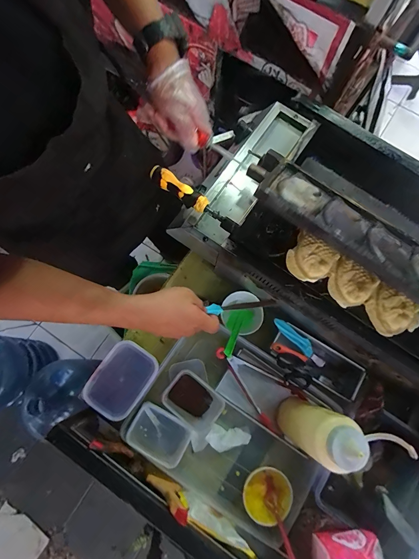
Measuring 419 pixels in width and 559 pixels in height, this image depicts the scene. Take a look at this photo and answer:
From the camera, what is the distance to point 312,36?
26.75 inches

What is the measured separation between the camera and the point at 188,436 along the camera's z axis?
1.864 ft

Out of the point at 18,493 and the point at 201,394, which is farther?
the point at 18,493

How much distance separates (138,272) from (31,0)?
68.4cm

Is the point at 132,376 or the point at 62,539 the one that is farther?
the point at 62,539

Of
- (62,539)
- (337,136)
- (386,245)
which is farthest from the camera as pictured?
(62,539)

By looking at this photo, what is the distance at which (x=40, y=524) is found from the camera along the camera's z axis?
1155 mm

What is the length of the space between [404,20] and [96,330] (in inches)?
65.57

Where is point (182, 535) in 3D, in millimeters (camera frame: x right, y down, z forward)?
(-40, 374, 433)

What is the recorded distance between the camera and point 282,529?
20.58 inches

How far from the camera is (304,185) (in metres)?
0.48

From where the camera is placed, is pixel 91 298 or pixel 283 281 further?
pixel 283 281

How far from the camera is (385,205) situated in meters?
0.62

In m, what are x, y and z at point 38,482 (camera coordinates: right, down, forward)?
(-0.709, 0.841, 1.228)

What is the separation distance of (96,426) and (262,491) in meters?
0.35

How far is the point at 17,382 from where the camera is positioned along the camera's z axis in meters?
1.07

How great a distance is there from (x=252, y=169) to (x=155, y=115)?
0.17m

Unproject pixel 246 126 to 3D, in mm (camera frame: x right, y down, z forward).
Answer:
(79, -329, 636)

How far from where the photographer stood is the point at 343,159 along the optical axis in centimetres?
61.5

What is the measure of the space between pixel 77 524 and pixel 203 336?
1.08 metres

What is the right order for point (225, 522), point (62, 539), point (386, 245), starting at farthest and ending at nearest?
point (62, 539), point (225, 522), point (386, 245)

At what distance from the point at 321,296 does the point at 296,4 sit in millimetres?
655

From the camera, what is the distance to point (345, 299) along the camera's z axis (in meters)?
0.49
